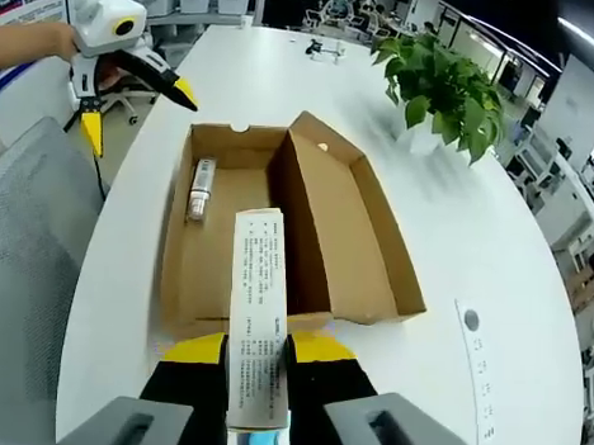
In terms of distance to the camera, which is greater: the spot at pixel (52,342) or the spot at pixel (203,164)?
the spot at pixel (203,164)
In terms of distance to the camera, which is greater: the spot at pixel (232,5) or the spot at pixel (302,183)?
the spot at pixel (232,5)
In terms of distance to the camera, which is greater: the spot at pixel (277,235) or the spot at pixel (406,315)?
the spot at pixel (406,315)
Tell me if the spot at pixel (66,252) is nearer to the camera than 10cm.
no
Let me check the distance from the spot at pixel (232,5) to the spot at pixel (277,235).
235.0cm
